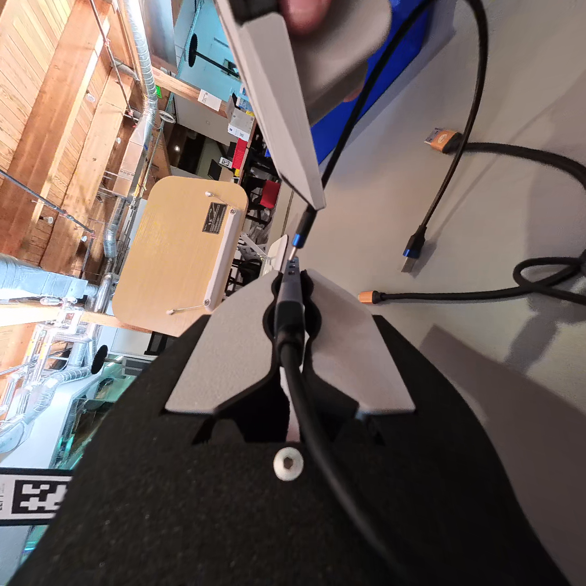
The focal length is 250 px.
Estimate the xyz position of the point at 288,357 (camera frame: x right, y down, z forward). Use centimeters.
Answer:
(-0.1, 1.8, 6.8)

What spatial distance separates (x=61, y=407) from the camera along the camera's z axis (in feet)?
13.69

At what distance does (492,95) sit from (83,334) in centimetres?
604.3

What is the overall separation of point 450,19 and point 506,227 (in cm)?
23.8

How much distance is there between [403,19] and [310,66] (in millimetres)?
241

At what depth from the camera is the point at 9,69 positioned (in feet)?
9.17

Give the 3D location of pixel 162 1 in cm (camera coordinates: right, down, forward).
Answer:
(-198.7, -443.3, 374.5)

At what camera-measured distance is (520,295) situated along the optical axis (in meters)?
0.12

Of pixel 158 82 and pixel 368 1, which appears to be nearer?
pixel 368 1

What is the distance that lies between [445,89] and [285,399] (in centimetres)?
34.6

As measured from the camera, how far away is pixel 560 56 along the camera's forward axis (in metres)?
0.13

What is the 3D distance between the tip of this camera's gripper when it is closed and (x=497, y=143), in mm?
156

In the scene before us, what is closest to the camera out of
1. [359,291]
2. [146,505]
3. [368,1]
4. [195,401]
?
[146,505]

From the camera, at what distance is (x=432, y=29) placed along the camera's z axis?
0.824ft

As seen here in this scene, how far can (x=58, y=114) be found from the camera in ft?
10.98

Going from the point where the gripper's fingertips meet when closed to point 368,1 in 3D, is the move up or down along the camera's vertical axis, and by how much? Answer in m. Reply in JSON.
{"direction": "up", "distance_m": 0.095}

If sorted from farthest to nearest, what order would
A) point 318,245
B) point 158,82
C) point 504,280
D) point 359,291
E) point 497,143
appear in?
point 158,82 → point 318,245 → point 359,291 → point 497,143 → point 504,280

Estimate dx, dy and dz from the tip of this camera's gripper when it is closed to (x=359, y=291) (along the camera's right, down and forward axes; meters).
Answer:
(0.070, 0.009, 0.108)

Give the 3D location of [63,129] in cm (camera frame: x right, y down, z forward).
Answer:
(-313.8, -224.4, 336.9)

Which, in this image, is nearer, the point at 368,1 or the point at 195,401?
the point at 195,401

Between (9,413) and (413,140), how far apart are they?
5903 mm

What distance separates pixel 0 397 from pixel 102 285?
2.14 meters

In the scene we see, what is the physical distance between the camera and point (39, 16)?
2.97 m

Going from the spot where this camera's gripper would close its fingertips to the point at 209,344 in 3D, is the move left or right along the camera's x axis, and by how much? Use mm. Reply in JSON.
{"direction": "left", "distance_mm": 26}

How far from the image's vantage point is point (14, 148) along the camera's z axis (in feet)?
10.40

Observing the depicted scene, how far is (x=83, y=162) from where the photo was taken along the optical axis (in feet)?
14.66

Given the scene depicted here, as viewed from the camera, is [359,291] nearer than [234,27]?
No
